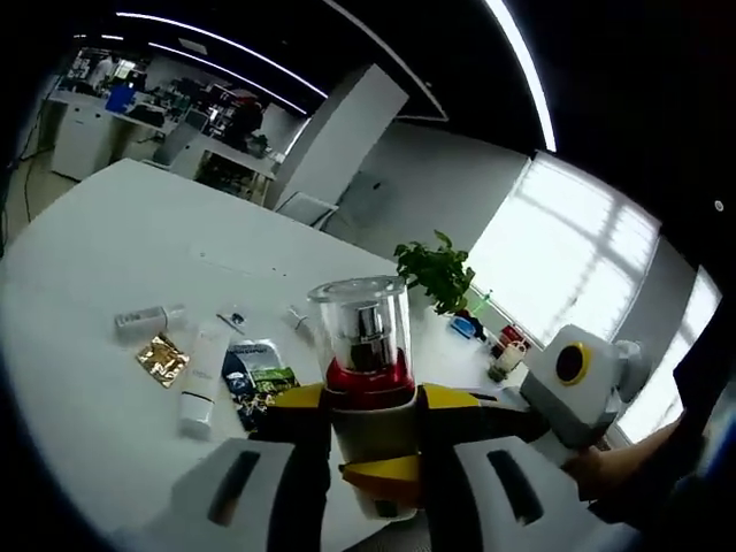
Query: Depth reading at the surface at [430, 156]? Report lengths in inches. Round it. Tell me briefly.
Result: The depth is 121 in.
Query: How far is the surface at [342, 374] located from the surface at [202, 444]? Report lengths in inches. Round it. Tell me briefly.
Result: Roughly 9 in in a straight line.
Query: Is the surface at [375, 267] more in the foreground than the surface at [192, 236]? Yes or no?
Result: No
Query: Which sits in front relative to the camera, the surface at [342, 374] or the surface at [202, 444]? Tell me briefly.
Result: That's the surface at [342, 374].
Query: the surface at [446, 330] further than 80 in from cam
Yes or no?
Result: No
